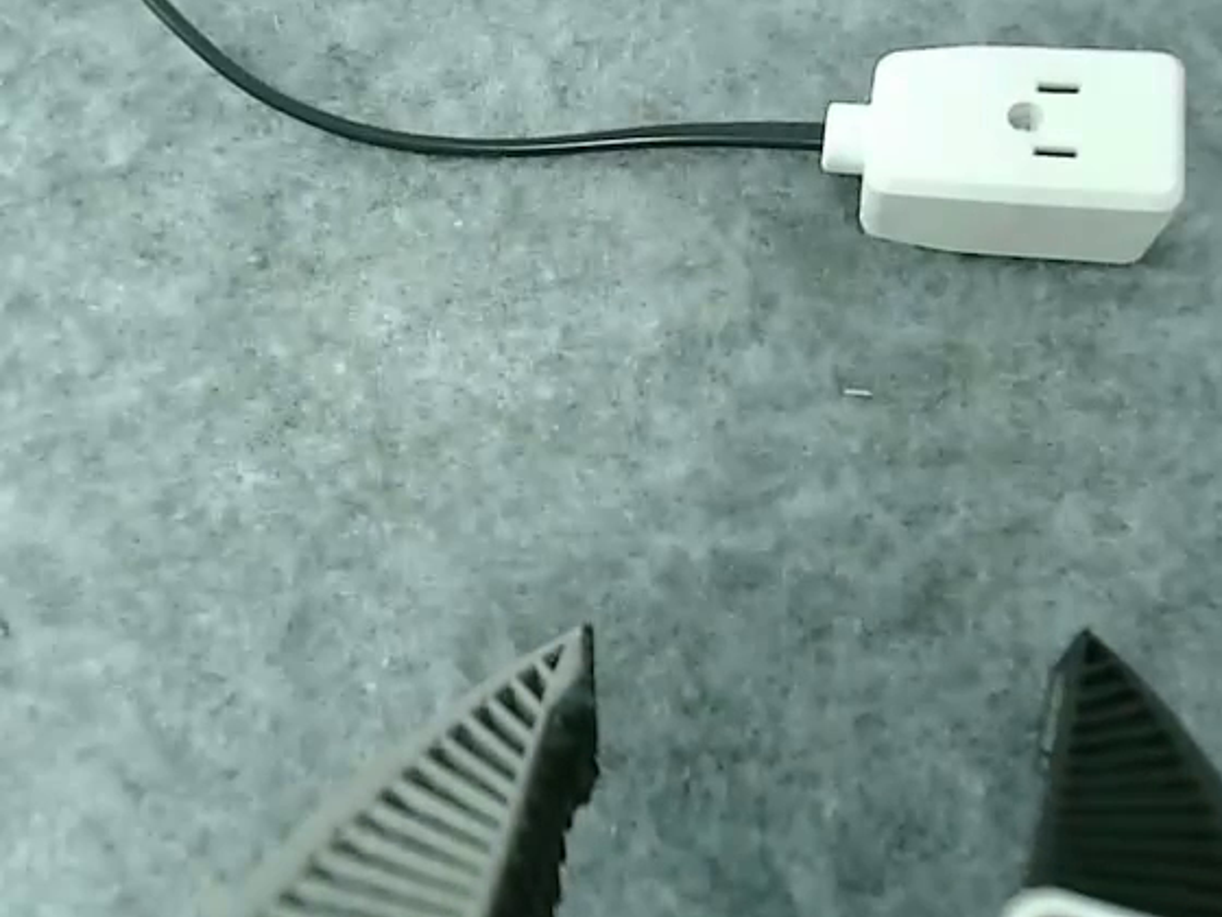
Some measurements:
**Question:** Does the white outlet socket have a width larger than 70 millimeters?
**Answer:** No.

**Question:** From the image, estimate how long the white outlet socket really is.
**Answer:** 56 millimeters.

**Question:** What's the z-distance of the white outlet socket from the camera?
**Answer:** 156 millimeters.

